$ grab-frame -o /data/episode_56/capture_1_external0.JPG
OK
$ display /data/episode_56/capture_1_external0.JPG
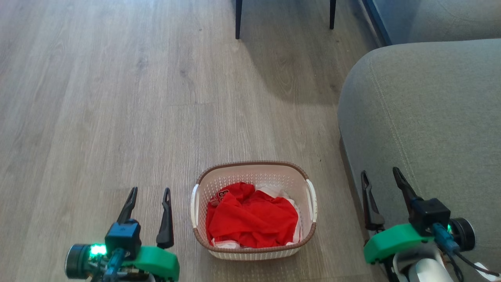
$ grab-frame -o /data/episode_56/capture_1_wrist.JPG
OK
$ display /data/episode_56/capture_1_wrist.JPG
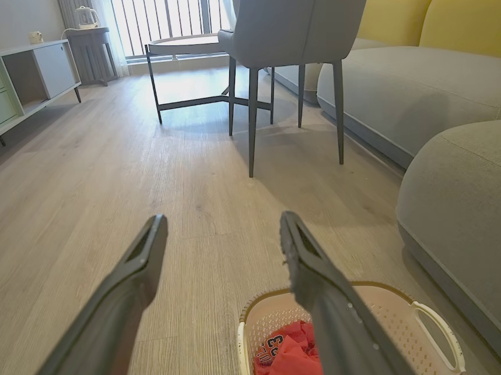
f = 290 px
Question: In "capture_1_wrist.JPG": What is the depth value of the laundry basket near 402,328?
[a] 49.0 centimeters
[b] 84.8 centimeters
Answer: a

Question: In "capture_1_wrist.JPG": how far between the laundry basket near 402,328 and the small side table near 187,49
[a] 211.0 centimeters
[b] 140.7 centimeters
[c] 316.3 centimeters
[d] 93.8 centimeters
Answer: b

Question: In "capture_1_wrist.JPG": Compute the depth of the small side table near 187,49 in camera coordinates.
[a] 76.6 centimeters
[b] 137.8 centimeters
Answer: b

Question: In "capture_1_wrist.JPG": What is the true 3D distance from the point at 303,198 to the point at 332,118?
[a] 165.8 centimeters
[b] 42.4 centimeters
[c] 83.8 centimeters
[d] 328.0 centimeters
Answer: c

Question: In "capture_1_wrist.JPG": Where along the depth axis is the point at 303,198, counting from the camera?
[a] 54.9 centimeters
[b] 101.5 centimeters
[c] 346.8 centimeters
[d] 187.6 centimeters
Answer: b

